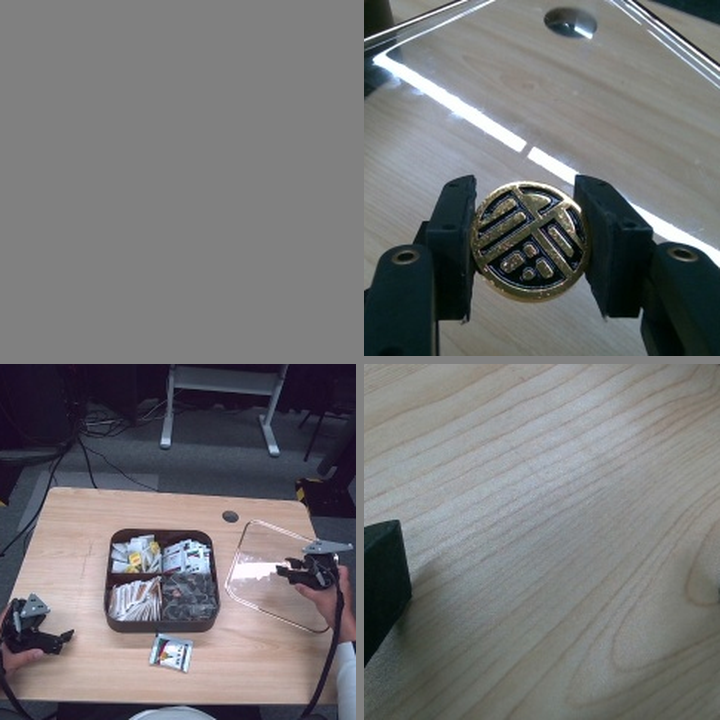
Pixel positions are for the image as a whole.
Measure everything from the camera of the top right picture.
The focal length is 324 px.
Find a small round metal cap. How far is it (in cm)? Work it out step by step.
Pixel: (571, 23)
Edges: (543, 20), (595, 24)
Size in pixels = √((595 − 543)² + (24 − 20)²) = 52 px
Actual size ≈ 4.9 cm
Depth = focal length × actual size ÷ size in pixels = 324 × 4.9 ÷ 52 = 30.5 cm
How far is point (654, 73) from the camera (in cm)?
26.8
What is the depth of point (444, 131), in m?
0.227
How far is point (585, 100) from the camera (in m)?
0.248
